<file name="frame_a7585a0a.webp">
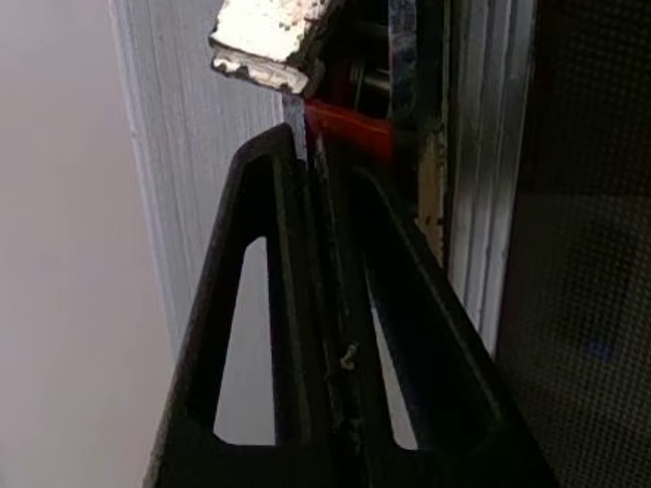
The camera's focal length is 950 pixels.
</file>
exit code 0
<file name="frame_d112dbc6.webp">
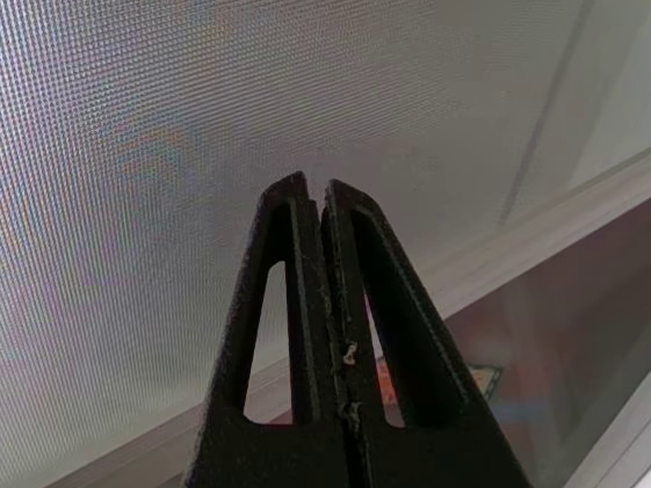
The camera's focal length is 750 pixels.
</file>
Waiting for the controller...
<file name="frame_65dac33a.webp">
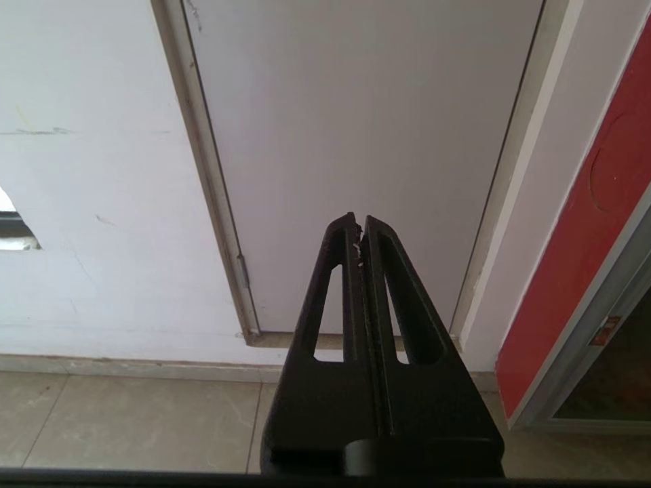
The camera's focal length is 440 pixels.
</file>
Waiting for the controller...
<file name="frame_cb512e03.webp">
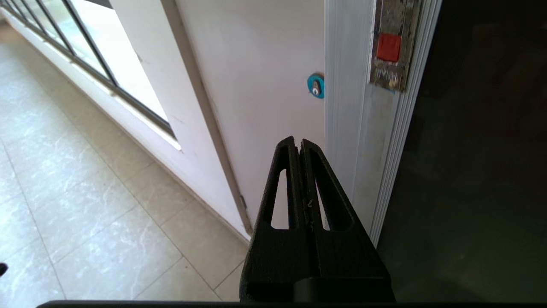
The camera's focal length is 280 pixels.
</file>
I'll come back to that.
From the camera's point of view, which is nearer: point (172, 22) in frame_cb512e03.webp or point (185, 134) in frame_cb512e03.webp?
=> Point (172, 22) in frame_cb512e03.webp
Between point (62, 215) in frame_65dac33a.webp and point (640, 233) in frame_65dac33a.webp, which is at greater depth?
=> Point (62, 215) in frame_65dac33a.webp
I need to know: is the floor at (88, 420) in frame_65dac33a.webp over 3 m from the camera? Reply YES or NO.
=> NO
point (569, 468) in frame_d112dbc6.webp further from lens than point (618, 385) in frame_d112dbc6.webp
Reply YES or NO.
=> YES
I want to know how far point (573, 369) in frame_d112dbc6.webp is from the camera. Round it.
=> About 0.72 m
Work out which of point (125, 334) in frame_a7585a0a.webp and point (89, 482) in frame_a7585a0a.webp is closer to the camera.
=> Point (125, 334) in frame_a7585a0a.webp
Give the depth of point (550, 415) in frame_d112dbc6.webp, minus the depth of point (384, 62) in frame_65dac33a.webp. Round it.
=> 0.11 m
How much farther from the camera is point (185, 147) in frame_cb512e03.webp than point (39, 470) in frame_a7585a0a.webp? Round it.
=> 0.37 m
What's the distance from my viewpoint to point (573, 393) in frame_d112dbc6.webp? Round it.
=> About 0.76 m
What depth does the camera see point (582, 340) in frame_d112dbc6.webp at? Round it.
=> About 0.69 m
